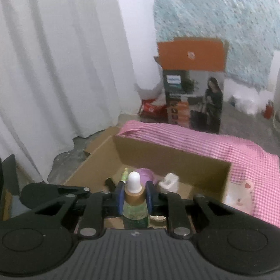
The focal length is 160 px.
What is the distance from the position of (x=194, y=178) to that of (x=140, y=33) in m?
1.372

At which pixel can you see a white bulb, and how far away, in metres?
(134, 180), 0.119 metres

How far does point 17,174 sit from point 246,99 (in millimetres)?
1900

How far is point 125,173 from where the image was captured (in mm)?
430

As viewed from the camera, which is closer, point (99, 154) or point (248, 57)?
point (99, 154)

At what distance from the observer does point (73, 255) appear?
40 mm

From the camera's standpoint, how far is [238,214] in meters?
0.062

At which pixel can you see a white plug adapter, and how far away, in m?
(169,182), 0.342 m

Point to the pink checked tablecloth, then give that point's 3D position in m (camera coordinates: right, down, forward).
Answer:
(244,151), at (0.315, 0.030, 0.413)

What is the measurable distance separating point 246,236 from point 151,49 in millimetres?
1662

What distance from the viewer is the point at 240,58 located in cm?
113.7

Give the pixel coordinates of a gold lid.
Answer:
(158, 219)

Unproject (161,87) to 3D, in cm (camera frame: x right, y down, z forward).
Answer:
(24.0, -58.6, 173.2)

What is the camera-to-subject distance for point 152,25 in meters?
1.332

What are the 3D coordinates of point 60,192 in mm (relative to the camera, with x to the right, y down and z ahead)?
(-92, 59, 162)

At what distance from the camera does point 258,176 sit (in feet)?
1.111

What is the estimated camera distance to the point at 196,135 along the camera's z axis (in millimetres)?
490

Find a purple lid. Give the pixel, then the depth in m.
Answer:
[147, 172], 0.410 m

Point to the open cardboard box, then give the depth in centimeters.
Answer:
[169, 159], 36.1 centimeters

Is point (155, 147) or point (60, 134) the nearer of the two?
point (155, 147)

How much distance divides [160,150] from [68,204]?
0.297m

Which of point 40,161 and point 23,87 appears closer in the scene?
point 23,87

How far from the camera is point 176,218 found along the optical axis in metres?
0.066
